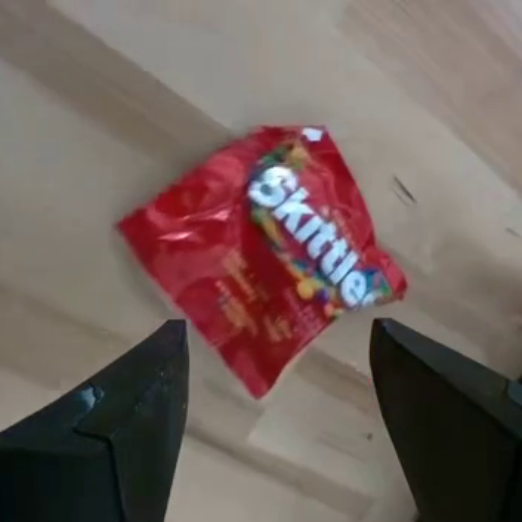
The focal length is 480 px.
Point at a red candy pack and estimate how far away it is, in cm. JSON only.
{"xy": [252, 238], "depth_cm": 14.4}
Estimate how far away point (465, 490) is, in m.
0.072
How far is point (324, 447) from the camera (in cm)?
18.7
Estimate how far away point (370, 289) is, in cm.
15.5
